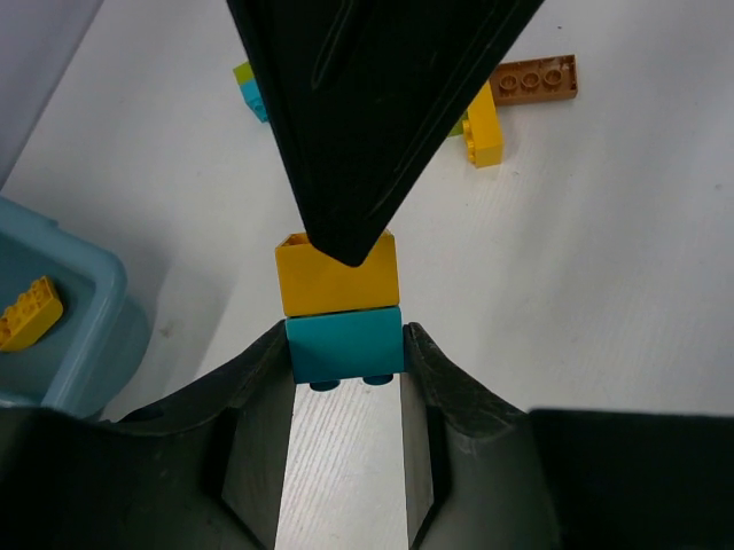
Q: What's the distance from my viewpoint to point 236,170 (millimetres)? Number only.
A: 391
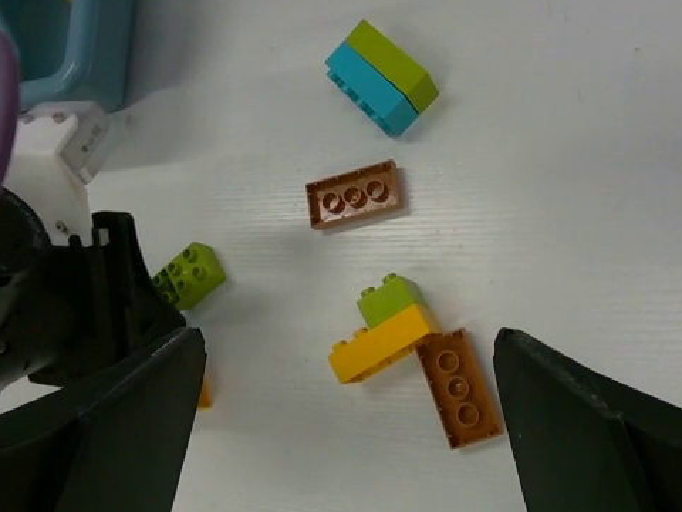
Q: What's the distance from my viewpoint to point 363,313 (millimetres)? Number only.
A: 333
